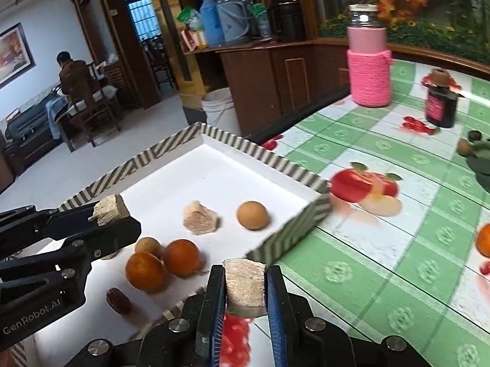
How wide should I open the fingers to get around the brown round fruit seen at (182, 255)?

1.2 inches.

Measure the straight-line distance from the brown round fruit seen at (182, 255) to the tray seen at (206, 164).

6.5 inches.

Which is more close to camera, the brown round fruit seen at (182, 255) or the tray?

The brown round fruit.

